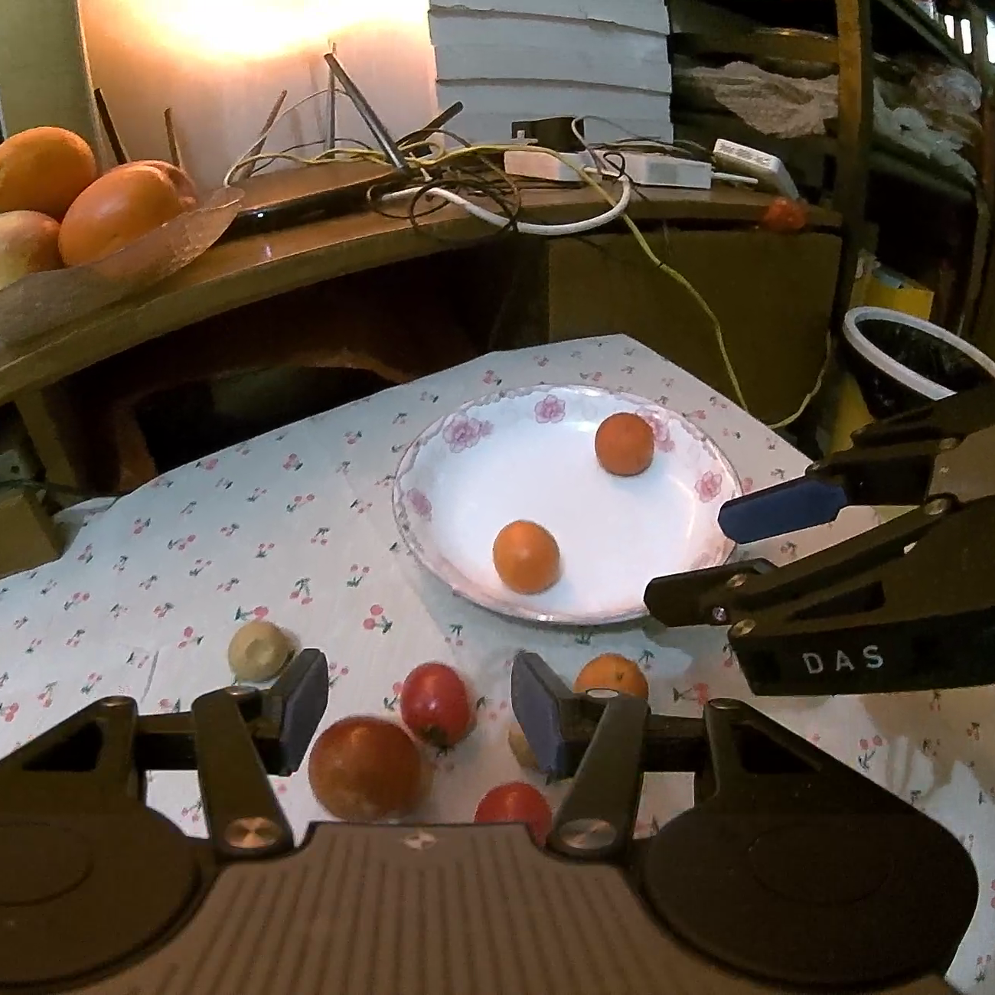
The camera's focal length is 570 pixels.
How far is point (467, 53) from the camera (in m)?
0.526
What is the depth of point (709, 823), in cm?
5.6
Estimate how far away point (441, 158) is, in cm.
44.8
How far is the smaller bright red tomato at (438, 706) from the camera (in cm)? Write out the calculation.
True span ≈ 3.4 cm
Opposite edges: (407, 675), (466, 735)
Span in the image = √((466 − 407)² + (735 − 675)²) = 84 px
Depth = focal length × true span ÷ span in the image = 570 × 3.4 ÷ 84 = 23.1 cm
